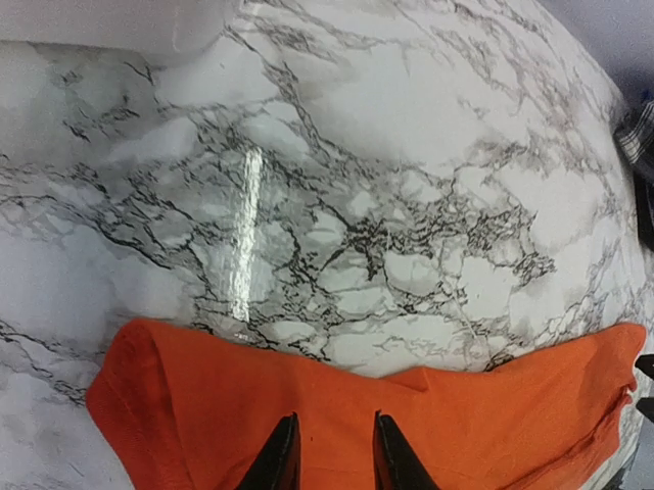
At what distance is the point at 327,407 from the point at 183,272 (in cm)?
9.0

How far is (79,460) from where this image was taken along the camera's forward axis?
11.0 cm

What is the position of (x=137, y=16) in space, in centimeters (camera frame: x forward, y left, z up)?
(12.0, 9.4, 11.2)

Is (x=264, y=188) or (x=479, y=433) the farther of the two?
(x=479, y=433)

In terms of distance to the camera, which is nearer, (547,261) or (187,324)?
(187,324)

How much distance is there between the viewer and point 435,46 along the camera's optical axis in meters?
0.20

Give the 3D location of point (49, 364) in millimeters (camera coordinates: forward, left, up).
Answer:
(109, 123, -49)

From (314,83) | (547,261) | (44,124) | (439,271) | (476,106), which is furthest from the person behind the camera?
(547,261)

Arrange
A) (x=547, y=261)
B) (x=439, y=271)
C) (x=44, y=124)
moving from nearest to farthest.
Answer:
(x=44, y=124) < (x=439, y=271) < (x=547, y=261)

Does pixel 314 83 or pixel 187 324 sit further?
pixel 314 83

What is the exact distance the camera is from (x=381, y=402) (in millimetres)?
164

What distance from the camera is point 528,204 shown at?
24.0 centimetres

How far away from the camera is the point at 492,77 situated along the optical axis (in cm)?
22.8

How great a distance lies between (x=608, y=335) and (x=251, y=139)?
42.2 centimetres

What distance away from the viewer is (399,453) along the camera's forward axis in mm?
69

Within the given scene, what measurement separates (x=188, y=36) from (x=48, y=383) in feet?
0.57

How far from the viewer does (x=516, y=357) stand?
0.761 feet

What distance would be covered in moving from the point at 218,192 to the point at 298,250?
0.05 m

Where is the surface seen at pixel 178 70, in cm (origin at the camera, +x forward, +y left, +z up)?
(13.5, 7.2, 8.5)

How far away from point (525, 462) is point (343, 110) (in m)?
0.32

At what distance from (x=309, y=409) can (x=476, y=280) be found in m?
0.13

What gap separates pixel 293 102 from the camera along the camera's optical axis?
15.9 cm

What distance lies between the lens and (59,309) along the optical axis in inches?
4.44

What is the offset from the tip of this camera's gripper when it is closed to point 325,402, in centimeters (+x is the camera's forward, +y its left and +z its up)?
(5.8, 0.5, -1.7)

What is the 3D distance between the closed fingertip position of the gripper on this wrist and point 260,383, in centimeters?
5.4

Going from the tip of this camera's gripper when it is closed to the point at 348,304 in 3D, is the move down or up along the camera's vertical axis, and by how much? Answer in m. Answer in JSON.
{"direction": "up", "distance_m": 0.027}

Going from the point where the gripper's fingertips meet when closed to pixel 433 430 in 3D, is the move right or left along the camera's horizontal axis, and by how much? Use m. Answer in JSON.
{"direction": "right", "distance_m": 0.058}
